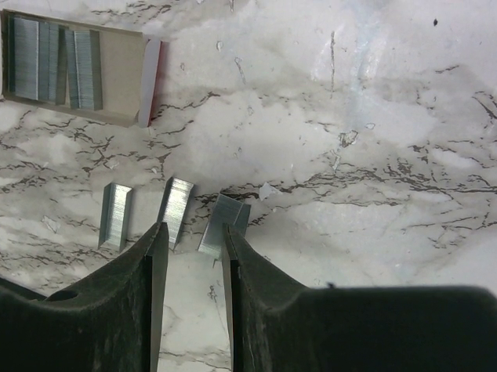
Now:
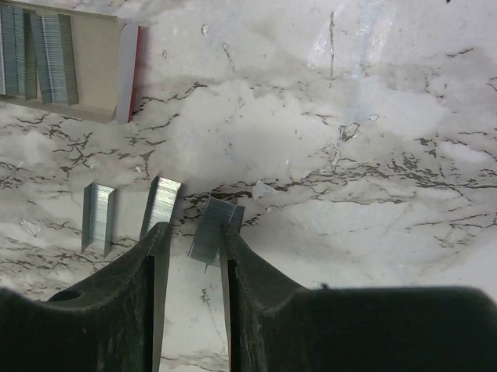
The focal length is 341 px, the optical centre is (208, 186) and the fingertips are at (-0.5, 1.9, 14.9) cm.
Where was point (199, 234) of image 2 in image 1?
[208, 232]
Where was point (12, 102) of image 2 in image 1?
[42, 106]
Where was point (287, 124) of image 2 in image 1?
[292, 130]
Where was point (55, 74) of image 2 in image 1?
[83, 83]
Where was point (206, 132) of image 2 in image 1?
[218, 137]
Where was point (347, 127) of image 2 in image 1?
[347, 134]
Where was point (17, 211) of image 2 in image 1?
[40, 209]
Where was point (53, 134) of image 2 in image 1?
[78, 137]
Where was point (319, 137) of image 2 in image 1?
[321, 143]
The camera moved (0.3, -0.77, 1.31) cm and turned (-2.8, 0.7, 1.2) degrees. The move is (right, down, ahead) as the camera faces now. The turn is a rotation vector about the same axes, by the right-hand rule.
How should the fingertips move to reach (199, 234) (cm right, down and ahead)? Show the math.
Match in image 1: (208, 232)
Lens distortion: small
Corrected for the turn = (208, 232) rotated by (2.8, -0.7, -1.2) degrees = (205, 215)
Disparity in y = 215 - 234 = -19 px
Pixels from centre = 215 - 186 = 29 px
Depth = (focal length · move down - pixels from centre · move ahead) / disparity = (341 · (-0.77) - 29 · 1.31) / (-19) = (-262.57 - 37.99) / (-19) = -300.56 / (-19) = 15.8 cm
Right of the camera = (x - centre x) · depth / focal length = (199 - 208) · 15.8 / 341 = -0.4 cm
Down from the camera = (y - centre y) · depth / focal length = (234 - 186) · 15.8 / 341 = 2.2 cm
From the fingertips = (right, down, depth) - fingertips = (-0.4, 2.2, 15.8) - (-0.5, 1.9, 14.9) = (0.1, 0.3, 0.9) cm
Between the fingers? yes
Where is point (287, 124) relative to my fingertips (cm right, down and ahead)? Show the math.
Match in image 1: (292, 130)
Lens distortion: small, but there's too little parallax to triangulate reliably
Depth ≈ 13.9 cm
Right of the camera = (x - centre x) · depth / focal length = (287 - 208) · 13.9 / 341 = 3.2 cm
Down from the camera = (y - centre y) · depth / focal length = (124 - 186) · 13.9 / 341 = -2.5 cm
From the fingertips = (right, down, depth) - fingertips = (3.2, -2.5, 13.9) - (-0.5, 1.9, 14.9) = (3.7, -4.4, -1.0) cm
Between the fingers? no
